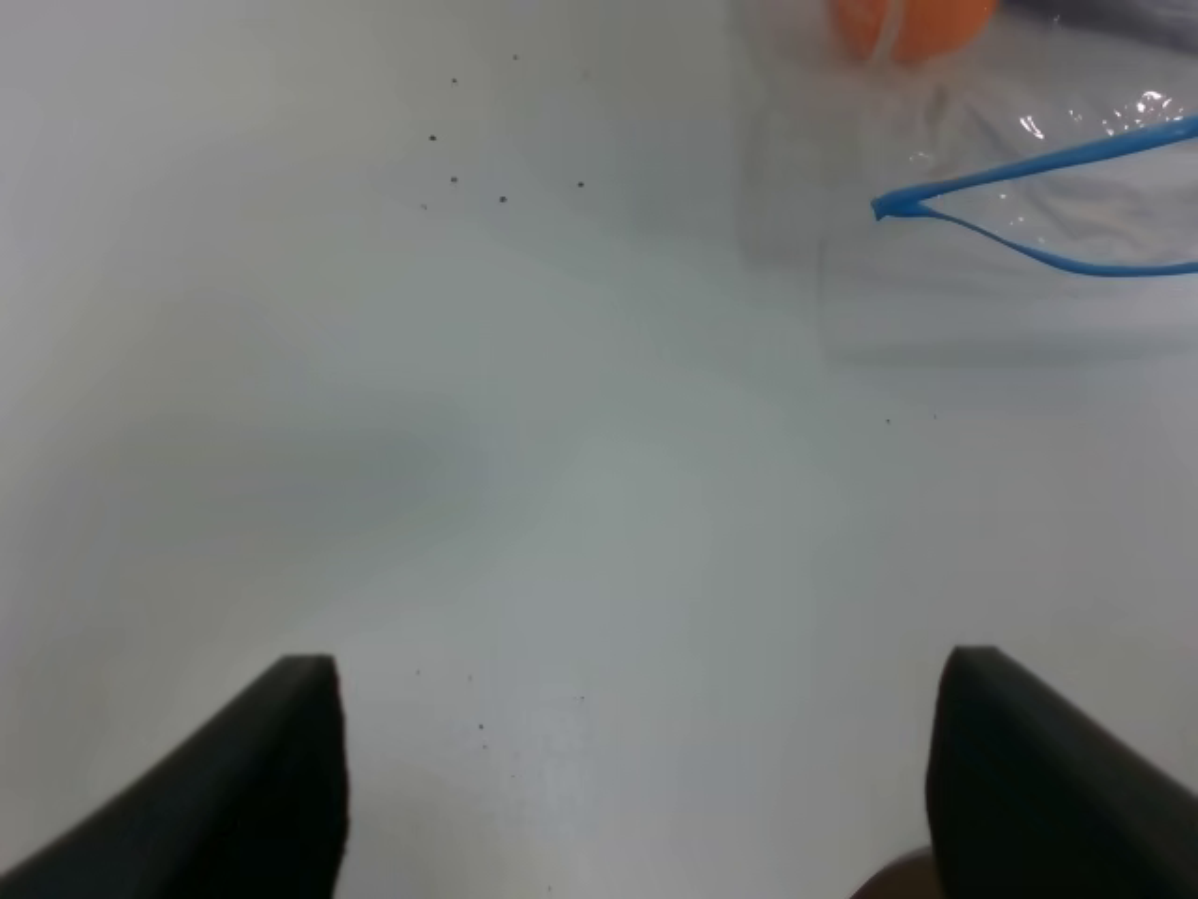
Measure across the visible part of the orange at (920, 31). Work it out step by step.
Actual span ≈ 6.5 cm
Edges: (837, 31), (979, 31)
Span in the image = 979 - 837 = 142 px
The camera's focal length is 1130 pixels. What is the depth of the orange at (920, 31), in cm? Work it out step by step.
Depth = focal length × actual span / span in the image = 1130 × 6.5 / 142 = 51.7 cm
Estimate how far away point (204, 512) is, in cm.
39.6
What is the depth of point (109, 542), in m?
0.39
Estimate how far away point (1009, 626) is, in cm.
37.6
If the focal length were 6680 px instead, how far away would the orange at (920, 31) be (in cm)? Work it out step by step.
Depth = focal length × actual span / span in the image = 6680 × 6.5 / 142 = 305.8 cm
